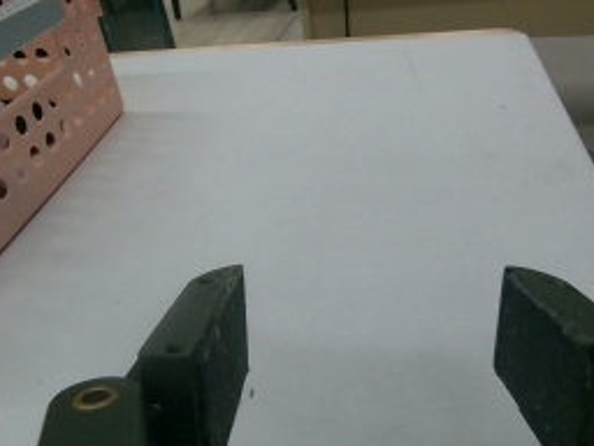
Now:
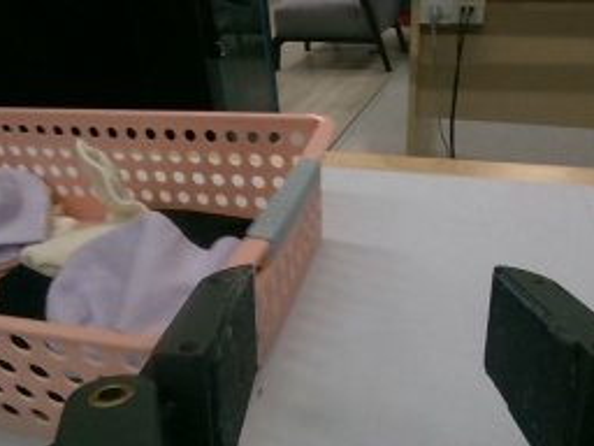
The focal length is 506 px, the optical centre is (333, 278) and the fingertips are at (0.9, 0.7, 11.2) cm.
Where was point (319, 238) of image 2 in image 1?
[119, 110]
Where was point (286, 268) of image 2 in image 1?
[48, 122]
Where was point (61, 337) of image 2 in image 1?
out of view
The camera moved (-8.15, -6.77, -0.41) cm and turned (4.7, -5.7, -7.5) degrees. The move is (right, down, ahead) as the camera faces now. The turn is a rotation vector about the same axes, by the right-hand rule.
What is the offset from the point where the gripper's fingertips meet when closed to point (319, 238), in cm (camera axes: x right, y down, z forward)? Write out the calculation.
In image 1: (119, 110)
Lens distortion: small
With the camera's turn undone = (119, 110) rotated by (-4.7, 5.7, 7.5) degrees = (200, 138)
Disparity in x = 200 - 319 = -119 px
Pixels from centre = 200 - 333 = -133 px
Depth = (focal length × move right - pixels from centre × move ahead) / disparity = (506 × (-8.15) - (-133) × (-0.41)) / (-119) = (-4123.9 - 54.53) / (-119) = -4178.43 / (-119) = 35.1 cm
Right of the camera = (x - centre x) × depth / focal length = (319 - 333) × 35.1 / 506 = -1.0 cm
Down from the camera = (y - centre y) × depth / focal length = (238 - 278) × 35.1 / 506 = -2.8 cm
Offset = (right, down, depth) - fingertips = (-1.0, -2.8, 35.1) - (0.9, 0.7, 11.2) = (-1.9, -3.5, 23.9) cm
Would the fingertips close on that exact spot? no
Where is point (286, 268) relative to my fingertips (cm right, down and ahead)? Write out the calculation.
In image 1: (48, 122)
Lens distortion: small
With the camera's turn undone = (48, 122) rotated by (-4.7, 5.7, 7.5) degrees = (135, 142)
Disparity in x = 135 - 286 = -151 px
Pixels from centre = 135 - 333 = -198 px
Depth = (focal length × move right - pixels from centre × move ahead) / disparity = (506 × (-8.15) - (-198) × (-0.41)) / (-151) = (-4123.9 - 81.18) / (-151) = -4205.08 / (-151) = 27.8 cm
Right of the camera = (x - centre x) × depth / focal length = (286 - 333) × 27.8 / 506 = -2.6 cm
Down from the camera = (y - centre y) × depth / focal length = (268 - 278) × 27.8 / 506 = -0.5 cm
Offset = (right, down, depth) - fingertips = (-2.6, -0.5, 27.8) - (0.9, 0.7, 11.2) = (-3.5, -1.2, 16.6) cm
Would the fingertips close on that exact spot? no
